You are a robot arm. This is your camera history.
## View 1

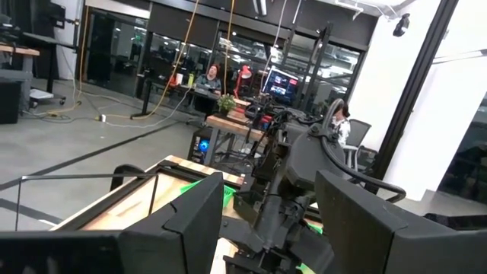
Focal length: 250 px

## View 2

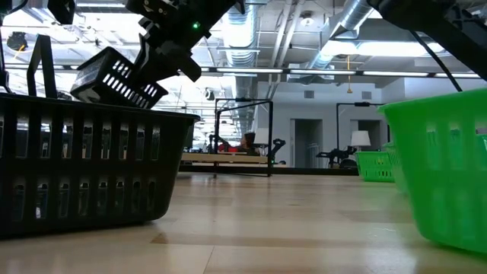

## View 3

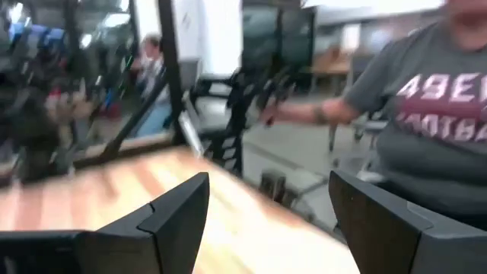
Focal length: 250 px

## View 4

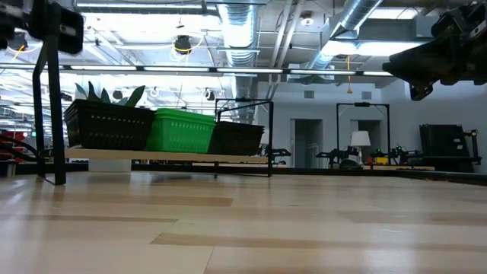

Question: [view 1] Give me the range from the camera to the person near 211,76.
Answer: approximately 11.6 ft

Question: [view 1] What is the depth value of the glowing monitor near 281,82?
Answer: approximately 9.9 ft

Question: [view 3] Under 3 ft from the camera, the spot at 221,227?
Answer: yes

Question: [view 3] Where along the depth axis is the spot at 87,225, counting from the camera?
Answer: approximately 1.4 ft

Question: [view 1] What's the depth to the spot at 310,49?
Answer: approximately 13.6 ft

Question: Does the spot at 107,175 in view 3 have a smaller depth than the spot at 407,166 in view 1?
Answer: yes

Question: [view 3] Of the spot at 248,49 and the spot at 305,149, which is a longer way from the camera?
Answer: the spot at 248,49

